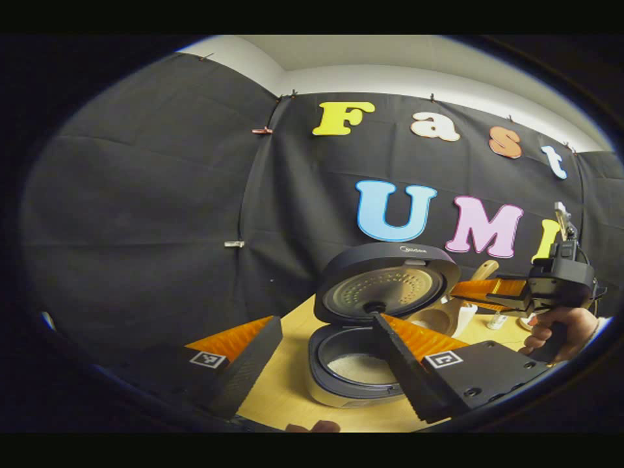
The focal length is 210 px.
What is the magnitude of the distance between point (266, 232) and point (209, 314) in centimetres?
58.4

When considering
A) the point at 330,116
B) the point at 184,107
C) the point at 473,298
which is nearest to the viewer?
the point at 473,298

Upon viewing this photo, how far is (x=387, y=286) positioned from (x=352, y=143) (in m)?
0.751

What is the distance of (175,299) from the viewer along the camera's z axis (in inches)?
29.14

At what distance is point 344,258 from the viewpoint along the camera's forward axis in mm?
262

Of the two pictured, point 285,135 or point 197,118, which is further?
point 285,135

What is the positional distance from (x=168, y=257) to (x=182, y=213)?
0.214 m

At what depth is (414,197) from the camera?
763 millimetres

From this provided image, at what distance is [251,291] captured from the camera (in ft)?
3.498

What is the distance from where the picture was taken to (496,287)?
21.8 centimetres

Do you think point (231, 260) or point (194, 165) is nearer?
point (194, 165)

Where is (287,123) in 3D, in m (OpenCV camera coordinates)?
(-0.136, -0.642, 0.922)

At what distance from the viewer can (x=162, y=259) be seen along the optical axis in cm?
67.3

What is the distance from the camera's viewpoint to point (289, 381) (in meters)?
0.336

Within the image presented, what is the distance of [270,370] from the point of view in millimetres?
372

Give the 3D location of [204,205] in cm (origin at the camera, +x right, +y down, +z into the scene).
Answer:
(-47.2, -14.3, 81.2)

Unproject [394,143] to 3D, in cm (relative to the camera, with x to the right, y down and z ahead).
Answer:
(35.2, -44.8, 77.0)

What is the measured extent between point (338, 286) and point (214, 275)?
2.716 feet

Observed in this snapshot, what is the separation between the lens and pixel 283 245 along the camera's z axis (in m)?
0.984

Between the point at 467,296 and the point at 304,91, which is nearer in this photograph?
the point at 467,296

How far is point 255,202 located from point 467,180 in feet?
3.261

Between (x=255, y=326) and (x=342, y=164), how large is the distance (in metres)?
0.855

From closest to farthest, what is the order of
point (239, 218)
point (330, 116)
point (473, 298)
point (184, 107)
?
point (473, 298), point (184, 107), point (330, 116), point (239, 218)
